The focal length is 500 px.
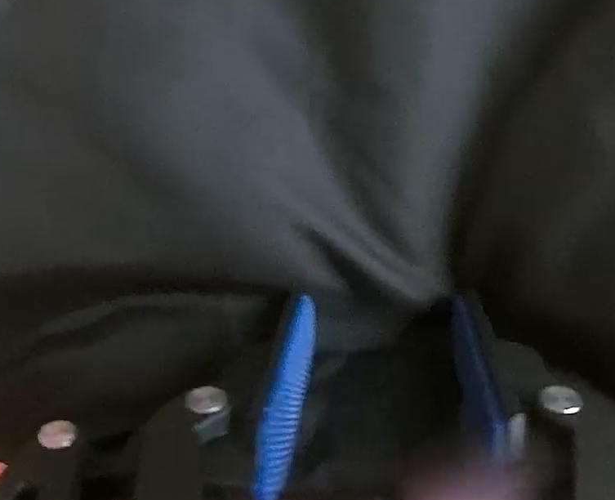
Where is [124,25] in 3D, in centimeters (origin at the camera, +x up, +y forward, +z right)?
(5.0, 10.3, -4.4)

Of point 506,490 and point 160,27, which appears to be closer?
point 506,490

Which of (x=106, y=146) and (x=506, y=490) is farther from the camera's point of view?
(x=106, y=146)

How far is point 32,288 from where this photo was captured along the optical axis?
0.387ft

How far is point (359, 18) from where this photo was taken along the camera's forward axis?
100 mm

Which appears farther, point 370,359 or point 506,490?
point 370,359

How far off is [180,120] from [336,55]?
0.037 meters

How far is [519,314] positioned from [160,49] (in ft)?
0.328

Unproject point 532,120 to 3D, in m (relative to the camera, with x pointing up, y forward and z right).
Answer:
(0.028, 0.098, 0.049)

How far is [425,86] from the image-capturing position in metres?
0.101

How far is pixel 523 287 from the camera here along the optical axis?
0.103 meters

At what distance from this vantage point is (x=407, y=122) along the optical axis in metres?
0.103

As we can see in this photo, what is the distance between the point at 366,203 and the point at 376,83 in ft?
0.086

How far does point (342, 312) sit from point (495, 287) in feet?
0.115

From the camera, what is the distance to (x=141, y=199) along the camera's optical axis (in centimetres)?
11.0

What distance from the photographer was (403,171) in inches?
4.18

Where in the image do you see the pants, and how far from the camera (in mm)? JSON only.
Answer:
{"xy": [381, 42], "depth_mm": 100}

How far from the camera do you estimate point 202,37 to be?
103 millimetres
